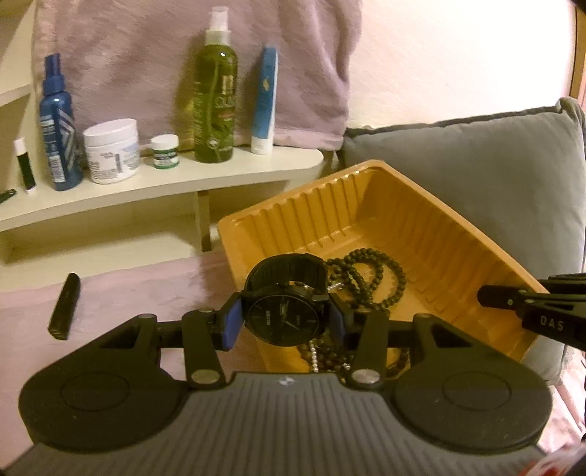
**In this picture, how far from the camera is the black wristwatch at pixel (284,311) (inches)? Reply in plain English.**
Seen from the camera, the black wristwatch at pixel (284,311) lies at a depth of 5.0 inches.

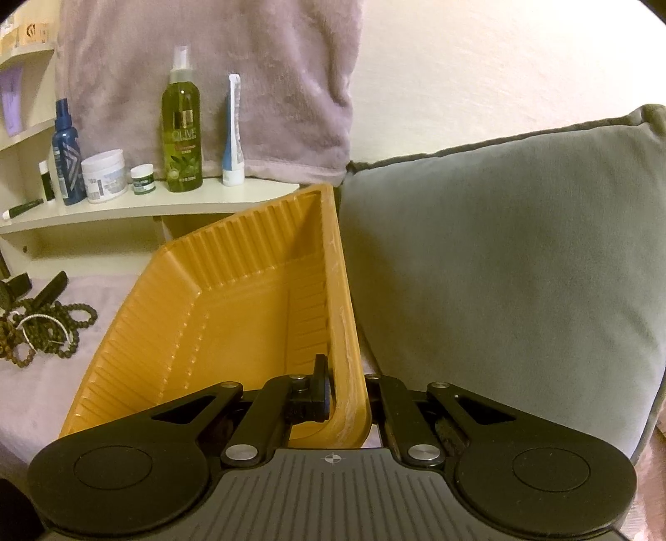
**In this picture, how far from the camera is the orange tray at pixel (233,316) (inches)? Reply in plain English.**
Seen from the camera, the orange tray at pixel (233,316) lies at a depth of 10.5 inches.

